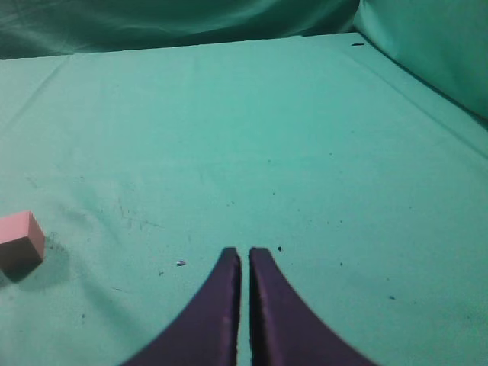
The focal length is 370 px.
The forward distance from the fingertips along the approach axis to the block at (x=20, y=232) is 10.1 cm.
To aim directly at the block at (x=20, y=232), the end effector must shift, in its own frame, down.
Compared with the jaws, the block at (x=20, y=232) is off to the left.
